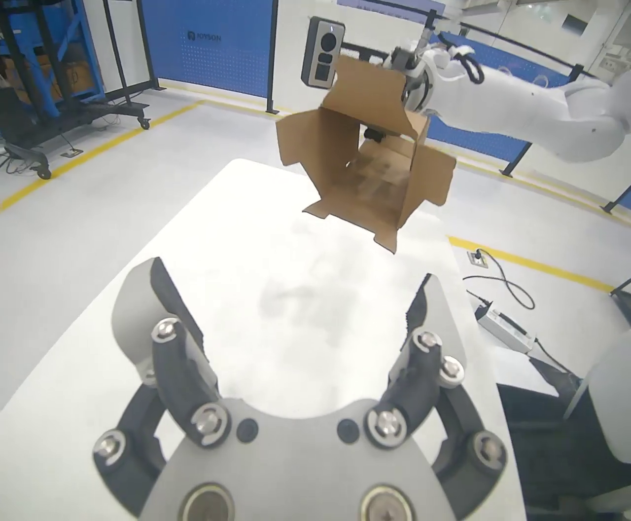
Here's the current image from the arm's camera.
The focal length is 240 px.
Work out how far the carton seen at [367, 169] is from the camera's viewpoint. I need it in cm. About 28cm
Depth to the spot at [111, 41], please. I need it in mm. About 2069mm
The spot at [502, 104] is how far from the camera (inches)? About 12in
